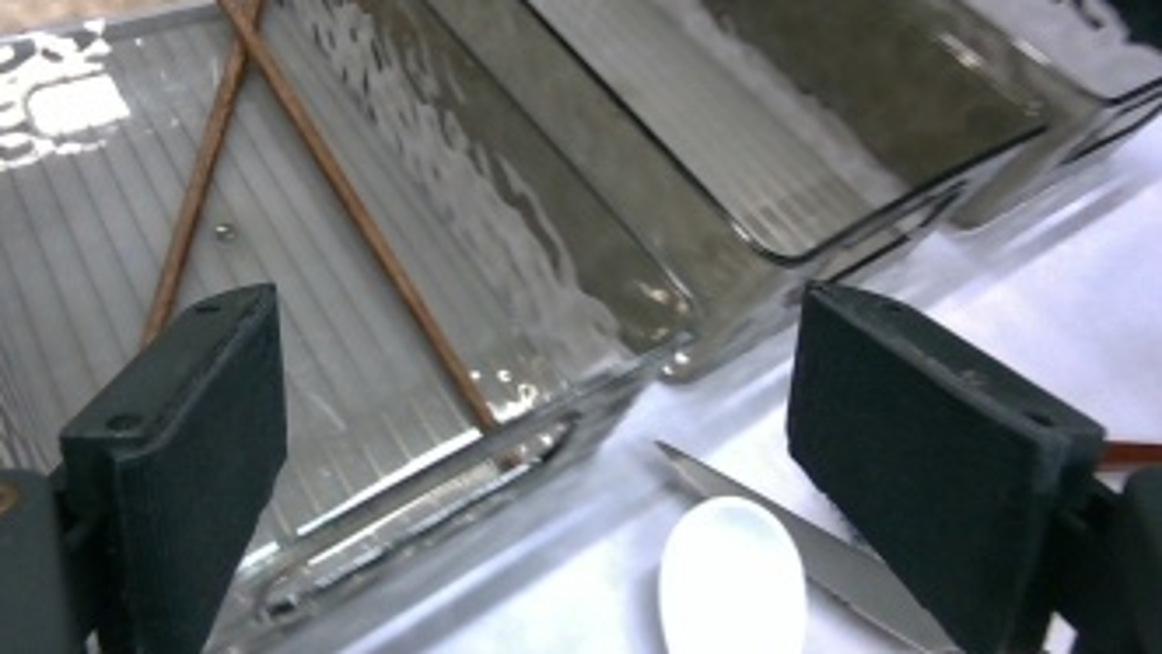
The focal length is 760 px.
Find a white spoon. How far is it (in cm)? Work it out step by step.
Pixel: (733, 613)
Edge pixels: (659, 596), (803, 596)
Size in the image = 803 - 659 = 144 px
Actual size ≈ 4.2 cm
Distance = focal length × actual size / size in the image = 760 × 4.2 / 144 = 22.2 cm
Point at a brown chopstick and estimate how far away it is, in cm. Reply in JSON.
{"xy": [302, 120], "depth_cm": 29.0}
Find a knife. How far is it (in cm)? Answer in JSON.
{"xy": [848, 571], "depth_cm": 22.9}
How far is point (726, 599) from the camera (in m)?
0.215
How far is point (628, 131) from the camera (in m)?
0.231
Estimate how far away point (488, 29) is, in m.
0.274
